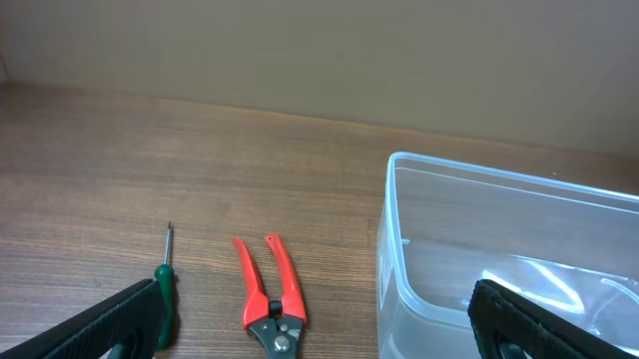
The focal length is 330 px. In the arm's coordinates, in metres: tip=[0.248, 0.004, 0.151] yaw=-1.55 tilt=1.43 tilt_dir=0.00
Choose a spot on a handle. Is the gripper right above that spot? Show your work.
Handle: pixel (294, 309)
Going straight down, the gripper lands: below the image
Error right in the image ≈ 0.001 m
Error up in the image ≈ 0.097 m
Image right, in the arm's axes = (cos(yaw), sin(yaw)) = (cos(-1.55), sin(-1.55)) = (0.021, -1.000)
Image up, in the arm's axes = (-sin(yaw), cos(yaw)) = (1.000, 0.021)
Move = error right · image right + error up · image up = 0.001 · (0.021, -1.000) + 0.097 · (1.000, 0.021) = (0.097, 0.001) m
Goal = tip + move = (0.248, 0.004) + (0.097, 0.001) = (0.345, 0.005) m
Distance to move = √(0.097² + 0.001²) = 0.097 m
Lined up (within 0.02 m)? 0.097 ≥ 0.02, so no
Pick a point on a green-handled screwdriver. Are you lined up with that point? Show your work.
Green-handled screwdriver: pixel (165, 273)
Going straight down, the gripper lands: below the image
Error right in the image ≈ -0.110 m
Error up in the image ≈ 0.123 m
Image right, in the arm's axes = (cos(yaw), sin(yaw)) = (cos(-1.55), sin(-1.55)) = (0.021, -1.000)
Image up, in the arm's axes = (-sin(yaw), cos(yaw)) = (1.000, 0.021)
Move = error right · image right + error up · image up = -0.110 · (0.021, -1.000) + 0.123 · (1.000, 0.021) = (0.121, 0.113) m
Goal = tip + move = (0.248, 0.004) + (0.121, 0.113) = (0.369, 0.117) m
Distance to move = √(0.121² + 0.113²) = 0.166 m
Lined up (within 0.02 m)? 0.166 ≥ 0.02, so no
